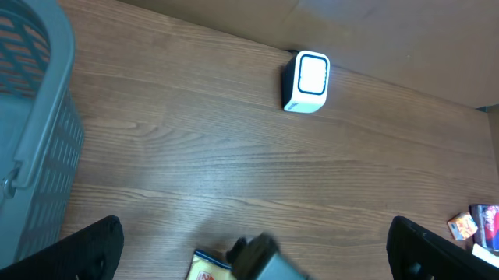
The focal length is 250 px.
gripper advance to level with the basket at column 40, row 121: 4.6 inches
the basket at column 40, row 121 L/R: Left
